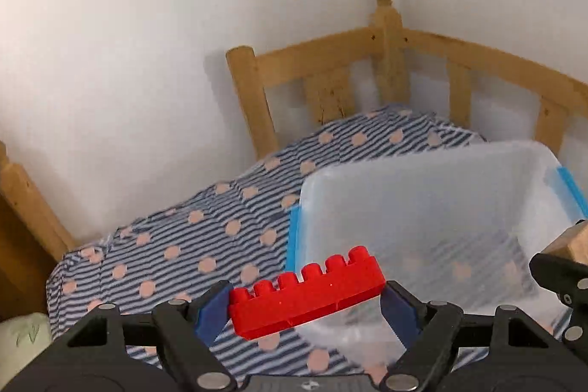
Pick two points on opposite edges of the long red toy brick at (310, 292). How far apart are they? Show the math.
Physical span ≈ 7.0 cm
Opposite edges: (231, 319), (380, 269)
Apparent span = √((380 − 231)² + (319 − 269)²) = 157 px
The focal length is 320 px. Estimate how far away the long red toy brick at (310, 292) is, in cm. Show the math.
Depth = focal length × physical span ÷ apparent span = 320 × 7.0 ÷ 157 = 14.3 cm
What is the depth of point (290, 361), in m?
0.316
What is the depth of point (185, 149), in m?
0.526
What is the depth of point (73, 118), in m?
0.401
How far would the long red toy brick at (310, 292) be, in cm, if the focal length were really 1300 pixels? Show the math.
Depth = focal length × physical span ÷ apparent span = 1300 × 7.0 ÷ 157 = 58.0 cm
